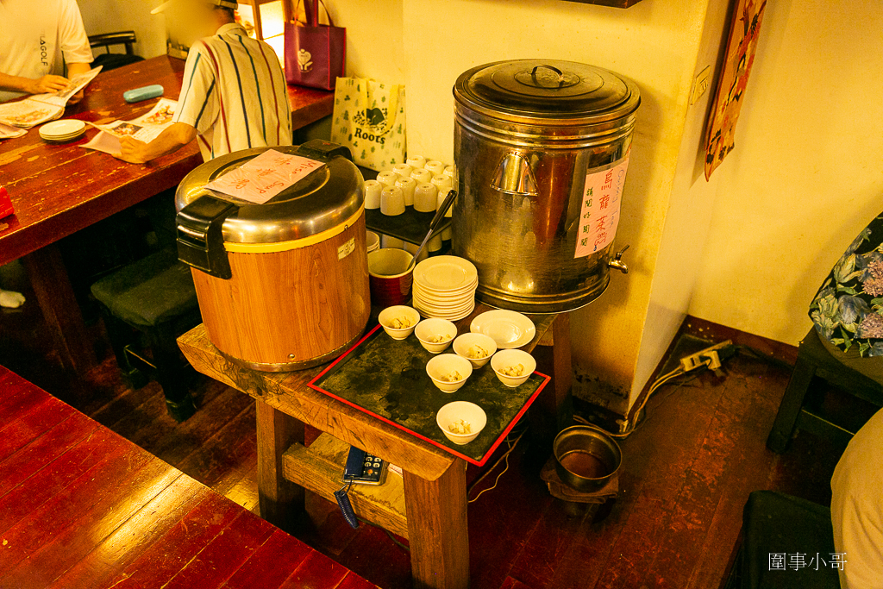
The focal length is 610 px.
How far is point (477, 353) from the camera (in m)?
1.855
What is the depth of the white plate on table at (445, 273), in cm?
206.0
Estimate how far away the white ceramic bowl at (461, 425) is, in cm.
162.2
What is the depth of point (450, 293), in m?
1.938
